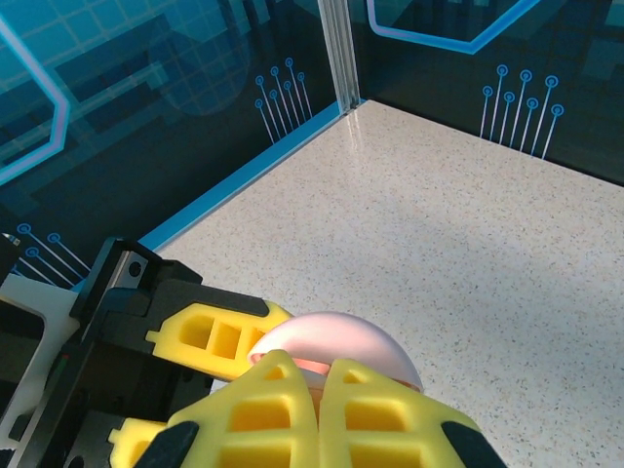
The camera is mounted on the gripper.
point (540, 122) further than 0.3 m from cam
Yes.
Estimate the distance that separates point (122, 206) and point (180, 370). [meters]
0.591 m.
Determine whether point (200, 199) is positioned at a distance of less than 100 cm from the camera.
Yes.
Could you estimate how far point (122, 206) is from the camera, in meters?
0.663 m.
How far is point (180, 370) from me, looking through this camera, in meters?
0.154 m.
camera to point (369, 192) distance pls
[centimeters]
64.6 cm.
